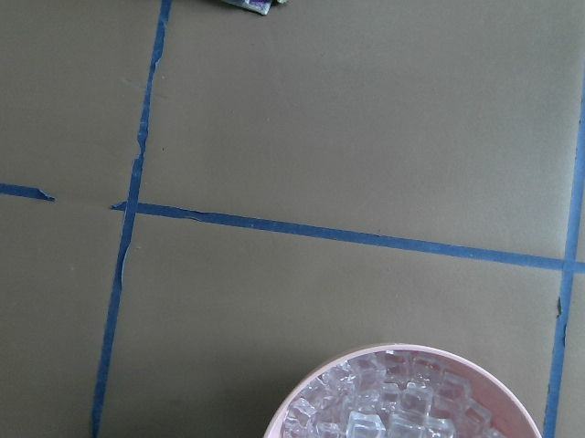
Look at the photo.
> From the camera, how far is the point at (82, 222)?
39.8 centimeters from the camera.
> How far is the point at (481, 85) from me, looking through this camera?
I'd say 39.2 centimeters.
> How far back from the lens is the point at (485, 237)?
38.5 centimeters from the camera.
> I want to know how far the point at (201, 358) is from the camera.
About 38.8 centimeters.
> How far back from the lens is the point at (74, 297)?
39.5 centimeters, roughly.
